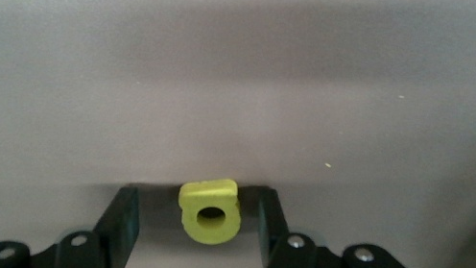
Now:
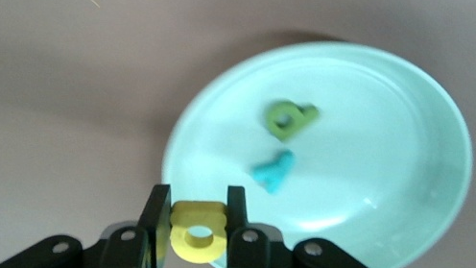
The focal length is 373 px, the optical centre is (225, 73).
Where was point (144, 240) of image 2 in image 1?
on the gripper
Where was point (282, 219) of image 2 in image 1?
out of view
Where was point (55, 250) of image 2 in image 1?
on the gripper
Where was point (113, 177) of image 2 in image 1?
out of view
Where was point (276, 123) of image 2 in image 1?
out of view
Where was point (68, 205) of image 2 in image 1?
out of view
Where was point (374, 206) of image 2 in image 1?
out of view
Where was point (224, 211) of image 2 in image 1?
on the gripper
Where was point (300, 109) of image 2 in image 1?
out of view
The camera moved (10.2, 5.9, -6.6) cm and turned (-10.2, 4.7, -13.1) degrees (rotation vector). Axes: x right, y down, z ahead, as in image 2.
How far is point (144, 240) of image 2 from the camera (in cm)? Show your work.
In image 1: it moves with the camera, so can't triangulate
Depth by eye ~ 11.6 cm
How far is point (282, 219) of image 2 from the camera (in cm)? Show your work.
In image 1: out of view, so can't triangulate
Depth by eye ~ 28.1 cm
